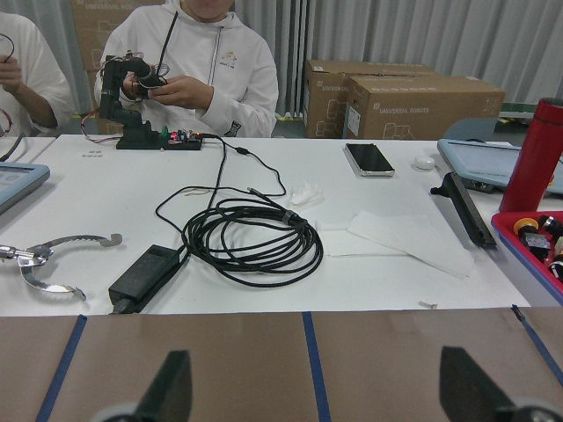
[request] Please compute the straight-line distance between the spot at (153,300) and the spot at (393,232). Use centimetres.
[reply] 41.7 centimetres
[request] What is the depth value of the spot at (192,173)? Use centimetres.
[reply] 88.5 centimetres
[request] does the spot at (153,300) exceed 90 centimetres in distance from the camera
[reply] nope
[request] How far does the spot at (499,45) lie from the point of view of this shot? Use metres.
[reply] 3.201 metres
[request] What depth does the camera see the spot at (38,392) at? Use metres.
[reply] 0.358 metres
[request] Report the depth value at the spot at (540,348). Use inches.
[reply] 16.8 inches
